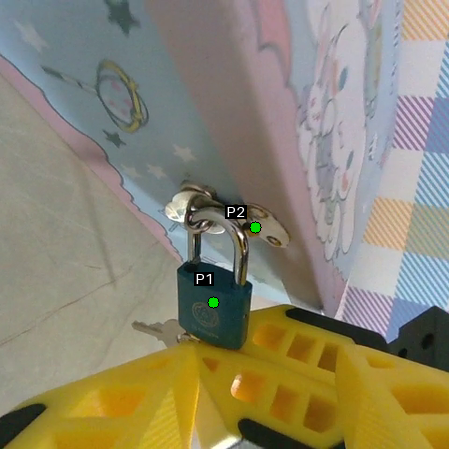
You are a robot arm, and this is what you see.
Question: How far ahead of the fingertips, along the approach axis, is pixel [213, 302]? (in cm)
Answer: 2.3

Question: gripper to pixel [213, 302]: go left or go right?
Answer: left

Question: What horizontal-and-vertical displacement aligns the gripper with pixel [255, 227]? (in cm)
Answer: left: 0.3, then up: 2.6

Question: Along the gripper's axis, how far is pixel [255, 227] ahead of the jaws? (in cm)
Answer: 2.6

